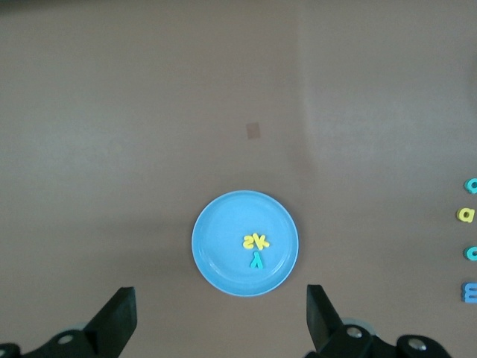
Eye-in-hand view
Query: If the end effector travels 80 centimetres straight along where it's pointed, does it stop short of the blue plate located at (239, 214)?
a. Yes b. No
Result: b.
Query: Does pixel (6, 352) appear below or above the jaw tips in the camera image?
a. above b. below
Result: b.
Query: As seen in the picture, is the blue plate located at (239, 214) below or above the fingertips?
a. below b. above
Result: b.
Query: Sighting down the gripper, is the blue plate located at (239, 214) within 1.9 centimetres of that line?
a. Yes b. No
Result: b.
